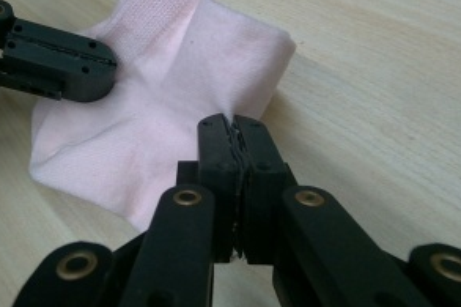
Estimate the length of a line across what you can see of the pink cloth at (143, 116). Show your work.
Real span ≈ 7.1 cm
Opposite edges: (87, 199), (221, 5)
Apparent span = √((221 − 87)² + (199 − 5)²) = 236 px
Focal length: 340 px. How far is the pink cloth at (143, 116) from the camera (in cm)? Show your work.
Depth = focal length × real span / apparent span = 340 × 7.1 / 236 = 10.2 cm
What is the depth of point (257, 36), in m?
0.088
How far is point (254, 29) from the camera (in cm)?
8.8
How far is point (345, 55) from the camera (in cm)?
13.4
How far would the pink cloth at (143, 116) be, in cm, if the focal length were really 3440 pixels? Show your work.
Depth = focal length × real span / apparent span = 3440 × 7.1 / 236 = 103.5 cm
